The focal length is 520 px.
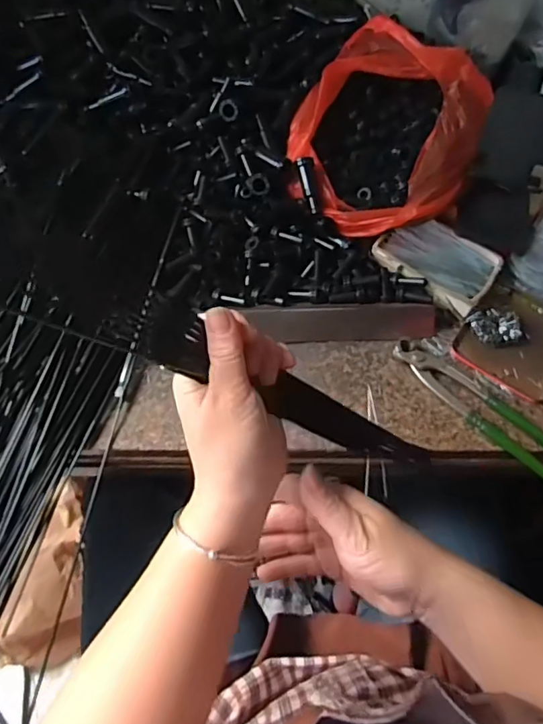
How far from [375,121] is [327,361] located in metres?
0.31

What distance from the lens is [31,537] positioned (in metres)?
0.47

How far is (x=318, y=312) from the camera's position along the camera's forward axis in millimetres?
560

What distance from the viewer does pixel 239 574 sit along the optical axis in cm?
33.2

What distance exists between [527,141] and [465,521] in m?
0.46

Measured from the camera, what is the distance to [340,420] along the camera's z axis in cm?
41.2

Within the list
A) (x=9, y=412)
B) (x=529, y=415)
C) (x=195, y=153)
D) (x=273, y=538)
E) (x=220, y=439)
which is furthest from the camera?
(x=195, y=153)

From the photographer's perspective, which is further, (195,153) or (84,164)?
(195,153)

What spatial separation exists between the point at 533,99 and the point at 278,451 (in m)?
0.45

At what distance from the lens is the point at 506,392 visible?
21.02 inches

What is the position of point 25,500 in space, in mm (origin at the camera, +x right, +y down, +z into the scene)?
(-204, 109, 470)

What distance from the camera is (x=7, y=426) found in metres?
0.47

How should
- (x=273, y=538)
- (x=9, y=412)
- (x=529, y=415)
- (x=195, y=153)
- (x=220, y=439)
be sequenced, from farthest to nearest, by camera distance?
(x=195, y=153)
(x=529, y=415)
(x=9, y=412)
(x=273, y=538)
(x=220, y=439)

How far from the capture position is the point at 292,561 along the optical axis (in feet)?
1.30

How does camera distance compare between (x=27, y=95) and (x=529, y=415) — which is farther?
(x=27, y=95)

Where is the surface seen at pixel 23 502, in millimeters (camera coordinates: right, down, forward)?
(-205, 110, 468)

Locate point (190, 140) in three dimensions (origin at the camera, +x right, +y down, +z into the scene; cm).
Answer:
(-9.8, -27.2, 59.9)

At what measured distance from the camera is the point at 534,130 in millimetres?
515

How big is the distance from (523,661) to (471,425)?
0.21 metres

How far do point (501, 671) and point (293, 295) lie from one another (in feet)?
1.17

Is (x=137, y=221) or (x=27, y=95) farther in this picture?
(x=27, y=95)

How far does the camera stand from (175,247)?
0.56 metres

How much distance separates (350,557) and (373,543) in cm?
1.6
